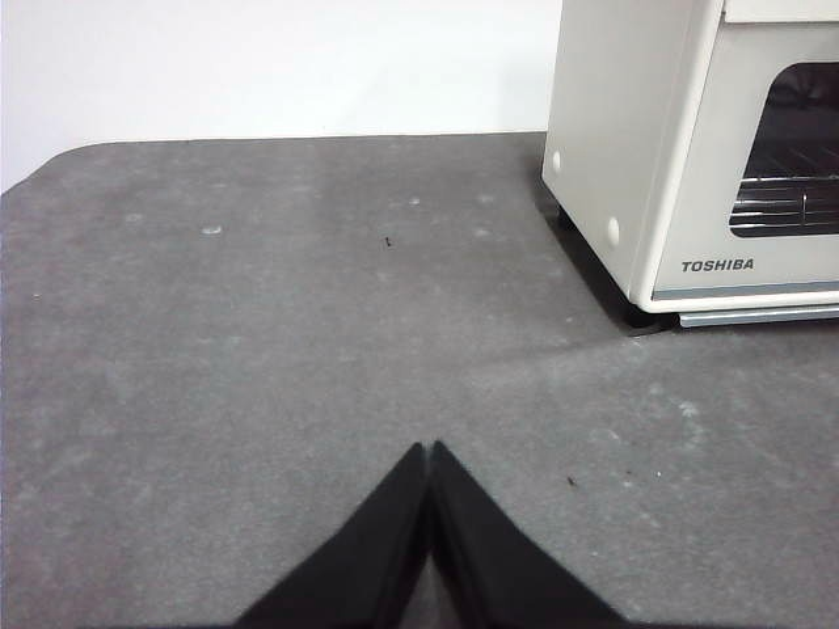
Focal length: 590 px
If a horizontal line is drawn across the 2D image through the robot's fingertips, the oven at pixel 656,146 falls above it.
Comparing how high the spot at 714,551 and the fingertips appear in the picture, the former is lower.
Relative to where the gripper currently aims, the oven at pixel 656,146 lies 4.5 in to the right and 1.8 in up.
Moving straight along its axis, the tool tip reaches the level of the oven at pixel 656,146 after 8.3 in.
